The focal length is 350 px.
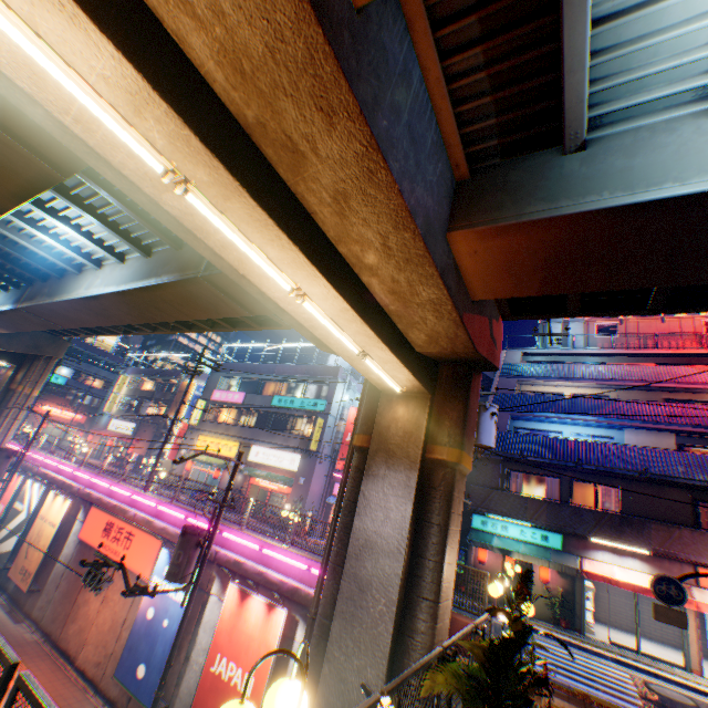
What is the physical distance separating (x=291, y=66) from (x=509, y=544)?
2149cm

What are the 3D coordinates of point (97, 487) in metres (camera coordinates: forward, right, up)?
(20.33, -14.71, -7.65)

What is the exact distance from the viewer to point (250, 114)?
399 cm

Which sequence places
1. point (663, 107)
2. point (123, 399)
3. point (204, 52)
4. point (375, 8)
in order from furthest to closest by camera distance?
point (123, 399) > point (663, 107) > point (375, 8) > point (204, 52)

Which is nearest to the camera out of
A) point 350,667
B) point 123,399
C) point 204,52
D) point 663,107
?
point 204,52

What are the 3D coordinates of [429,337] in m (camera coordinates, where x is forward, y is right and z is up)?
(8.00, 1.71, 0.36)

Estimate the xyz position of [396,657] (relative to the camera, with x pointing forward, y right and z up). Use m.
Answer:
(7.85, 0.94, -6.73)

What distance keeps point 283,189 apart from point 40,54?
2492 millimetres

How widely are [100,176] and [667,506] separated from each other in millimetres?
25436

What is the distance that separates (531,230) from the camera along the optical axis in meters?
5.62

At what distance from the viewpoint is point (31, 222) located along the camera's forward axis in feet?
39.5

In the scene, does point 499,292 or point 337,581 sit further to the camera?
point 337,581

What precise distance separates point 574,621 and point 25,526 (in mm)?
29548

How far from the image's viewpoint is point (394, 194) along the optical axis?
4539mm

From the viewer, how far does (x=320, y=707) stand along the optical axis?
25.6ft

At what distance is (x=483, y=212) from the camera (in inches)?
234

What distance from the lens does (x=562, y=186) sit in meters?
5.44

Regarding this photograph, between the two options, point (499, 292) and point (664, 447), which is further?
point (664, 447)

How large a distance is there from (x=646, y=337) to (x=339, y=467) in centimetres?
2407

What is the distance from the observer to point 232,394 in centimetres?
3403

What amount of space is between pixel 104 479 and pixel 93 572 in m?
12.9

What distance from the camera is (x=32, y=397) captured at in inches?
1049

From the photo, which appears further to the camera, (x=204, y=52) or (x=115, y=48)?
(x=204, y=52)
